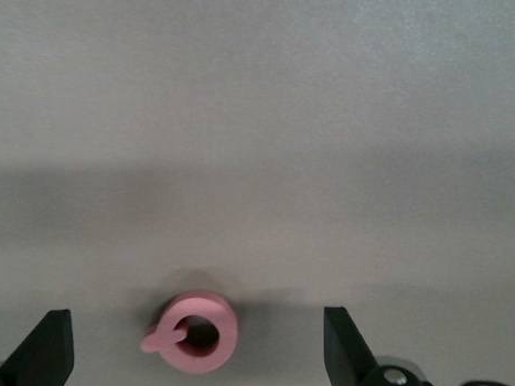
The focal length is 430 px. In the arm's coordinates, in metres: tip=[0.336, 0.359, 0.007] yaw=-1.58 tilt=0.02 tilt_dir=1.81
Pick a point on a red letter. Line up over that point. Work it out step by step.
Red letter: pixel (216, 349)
Spot straight below the gripper: (199, 307)
Gap right in the picture ≈ 0.006 m
Gap up in the picture ≈ -0.019 m
Picture right, in the arm's axes = (cos(yaw), sin(yaw)) = (cos(-1.58), sin(-1.58)) = (-0.009, -1.000)
Picture up, in the arm's axes = (-sin(yaw), cos(yaw)) = (1.000, -0.009)
Move = gap right * picture right + gap up * picture up = 0.006 * (-0.009, -1.000) + (-0.019) * (1.000, -0.009) = (-0.019, -0.006) m
Target = tip + move = (0.336, 0.359) + (-0.019, -0.006) = (0.317, 0.353) m
Length of the move = sqrt((-0.019)^2 + (-0.006)^2) = 0.01992 m
Already lined up (within 0.02 m)? 0.01992 < 0.02, so yes
